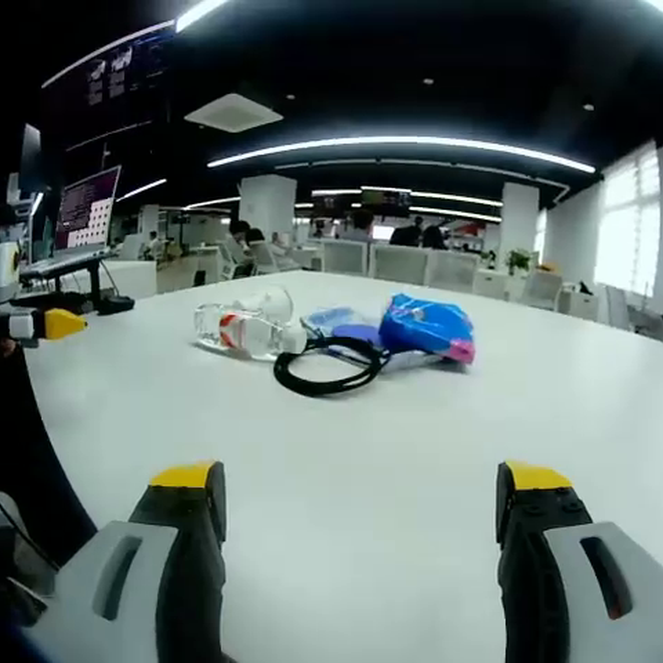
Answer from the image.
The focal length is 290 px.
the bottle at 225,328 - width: 5.4 centimeters
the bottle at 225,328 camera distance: 36.2 centimeters
